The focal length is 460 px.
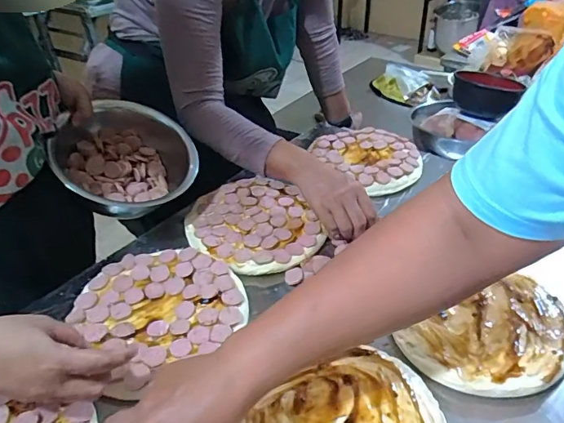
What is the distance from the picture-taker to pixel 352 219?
1.998ft

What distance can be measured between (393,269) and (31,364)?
11.56 inches

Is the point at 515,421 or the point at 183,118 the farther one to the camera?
the point at 183,118

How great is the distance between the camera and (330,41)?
3.070 ft

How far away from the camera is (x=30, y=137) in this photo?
53.1 cm

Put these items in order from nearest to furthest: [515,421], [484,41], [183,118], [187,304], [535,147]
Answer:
[535,147] → [515,421] → [187,304] → [183,118] → [484,41]

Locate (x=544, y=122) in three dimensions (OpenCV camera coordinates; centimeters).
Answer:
(15.3, -5.2, 26.0)

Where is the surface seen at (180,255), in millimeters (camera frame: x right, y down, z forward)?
(-133, 58, 612)

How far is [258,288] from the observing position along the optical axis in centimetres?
61.5

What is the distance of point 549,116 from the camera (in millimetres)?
258

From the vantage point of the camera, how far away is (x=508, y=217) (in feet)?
0.96

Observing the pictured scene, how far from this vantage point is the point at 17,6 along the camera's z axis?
2.11 m

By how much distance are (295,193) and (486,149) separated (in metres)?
0.44

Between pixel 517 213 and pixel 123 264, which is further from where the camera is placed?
pixel 123 264

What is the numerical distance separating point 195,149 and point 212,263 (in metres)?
0.21

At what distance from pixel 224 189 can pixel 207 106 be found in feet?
0.43

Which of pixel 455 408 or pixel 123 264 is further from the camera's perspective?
pixel 123 264

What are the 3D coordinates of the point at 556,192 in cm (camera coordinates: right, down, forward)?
(16.5, -1.2, 26.7)

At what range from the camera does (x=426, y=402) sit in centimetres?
44.2

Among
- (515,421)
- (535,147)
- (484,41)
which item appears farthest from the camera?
(484,41)

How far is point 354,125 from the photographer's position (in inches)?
42.12

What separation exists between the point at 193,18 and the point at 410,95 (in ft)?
2.45

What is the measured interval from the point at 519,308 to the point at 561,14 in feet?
3.01
